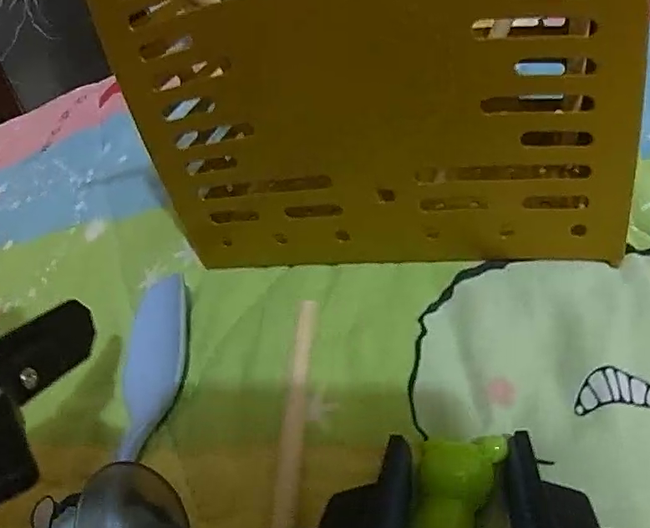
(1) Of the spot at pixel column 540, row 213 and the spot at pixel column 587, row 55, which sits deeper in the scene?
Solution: spot at pixel column 540, row 213
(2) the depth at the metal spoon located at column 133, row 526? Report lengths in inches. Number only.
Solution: 5
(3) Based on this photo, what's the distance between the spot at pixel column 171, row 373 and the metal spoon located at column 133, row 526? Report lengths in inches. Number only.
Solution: 2
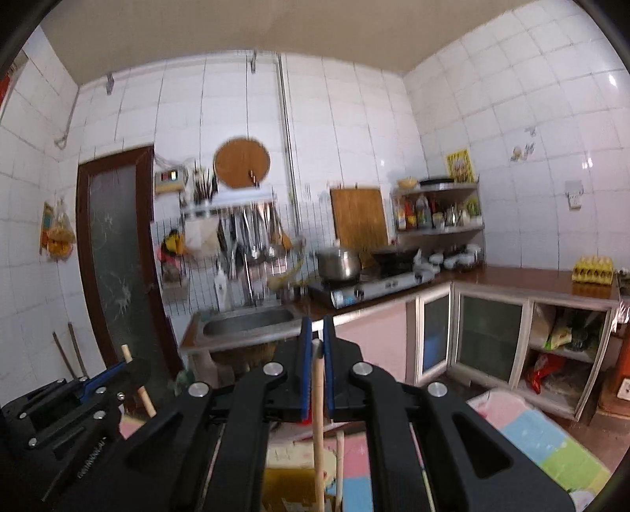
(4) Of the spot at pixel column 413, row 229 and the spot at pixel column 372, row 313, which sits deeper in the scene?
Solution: spot at pixel column 413, row 229
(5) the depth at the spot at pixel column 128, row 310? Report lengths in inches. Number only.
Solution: 48
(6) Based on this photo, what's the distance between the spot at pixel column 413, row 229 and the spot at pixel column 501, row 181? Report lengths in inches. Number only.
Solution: 33
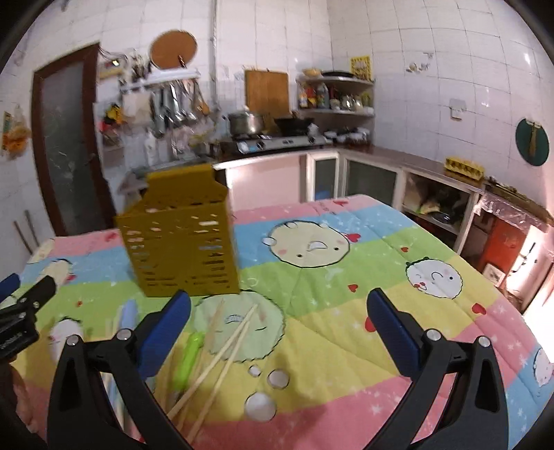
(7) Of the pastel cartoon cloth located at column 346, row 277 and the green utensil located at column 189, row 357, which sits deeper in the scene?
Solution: pastel cartoon cloth
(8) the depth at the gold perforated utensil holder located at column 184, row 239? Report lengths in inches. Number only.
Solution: 10
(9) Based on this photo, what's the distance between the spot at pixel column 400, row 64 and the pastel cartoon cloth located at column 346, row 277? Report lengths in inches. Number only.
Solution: 80
